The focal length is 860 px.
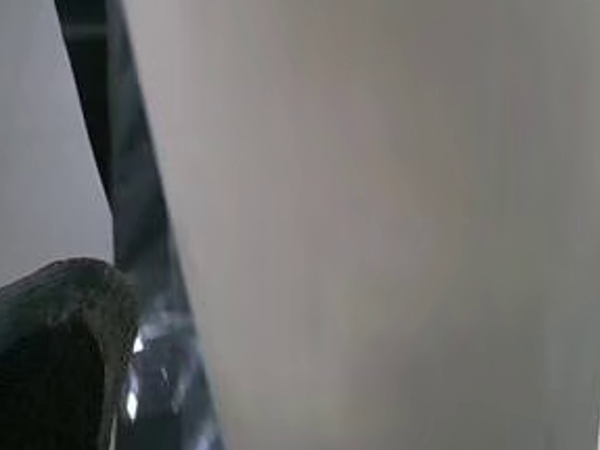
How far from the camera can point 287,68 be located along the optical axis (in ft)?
0.211

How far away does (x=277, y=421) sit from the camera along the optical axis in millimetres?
81

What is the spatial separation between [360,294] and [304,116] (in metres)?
0.016

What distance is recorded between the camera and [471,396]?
0.238ft

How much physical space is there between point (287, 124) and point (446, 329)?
21 mm

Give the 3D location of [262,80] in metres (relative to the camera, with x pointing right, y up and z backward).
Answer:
(-0.003, 0.011, -0.066)

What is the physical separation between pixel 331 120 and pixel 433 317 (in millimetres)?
18

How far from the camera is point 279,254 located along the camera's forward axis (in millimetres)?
74

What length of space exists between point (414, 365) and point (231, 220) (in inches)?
0.78

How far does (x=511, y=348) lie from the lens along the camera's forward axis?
7.3 centimetres

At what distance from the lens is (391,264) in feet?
0.227

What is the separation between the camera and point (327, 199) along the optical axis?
7.0cm

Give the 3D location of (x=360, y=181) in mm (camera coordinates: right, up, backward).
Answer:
(5, 3, -67)

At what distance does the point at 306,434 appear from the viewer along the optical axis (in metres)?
0.078

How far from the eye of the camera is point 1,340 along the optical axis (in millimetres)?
80

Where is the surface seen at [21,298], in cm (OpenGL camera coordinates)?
(-2.8, -0.7, -8.9)
